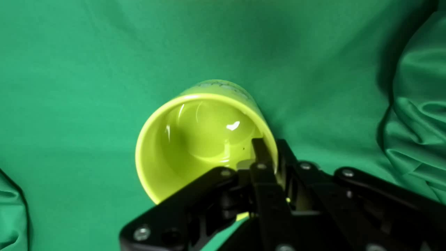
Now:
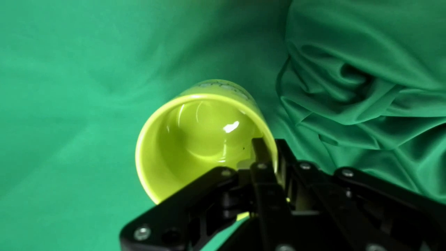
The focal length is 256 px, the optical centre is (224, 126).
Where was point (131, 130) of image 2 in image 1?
hidden
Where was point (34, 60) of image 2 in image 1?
[131, 139]
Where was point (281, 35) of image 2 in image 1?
[379, 84]
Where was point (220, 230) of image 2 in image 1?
on the gripper
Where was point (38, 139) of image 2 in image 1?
[137, 211]
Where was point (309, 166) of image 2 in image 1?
on the gripper
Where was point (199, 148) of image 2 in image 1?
moved
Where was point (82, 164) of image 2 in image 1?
hidden
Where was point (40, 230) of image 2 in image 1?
out of view
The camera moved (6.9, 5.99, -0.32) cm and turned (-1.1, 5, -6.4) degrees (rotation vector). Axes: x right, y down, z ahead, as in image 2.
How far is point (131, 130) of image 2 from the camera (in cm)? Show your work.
Same point in image 1: hidden, so can't triangulate
Estimated depth ≈ 26.9 cm
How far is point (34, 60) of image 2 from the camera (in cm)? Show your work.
Same point in image 1: (131, 139)
Lens distortion: small
With the camera's turn undone = (131, 139) rotated by (1.1, -5, 6.4) degrees = (104, 122)
Disparity in x = 104 - 34 = 70 px
Pixels from centre = 104 - 224 = -120 px
Depth = (focal length · move right - pixels from centre · move ahead) / disparity = (256 · 6.9 - (-120) · (-0.32)) / 70 = (1766.4 - 38.4) / 70 = 1728 / 70 = 24.7 cm
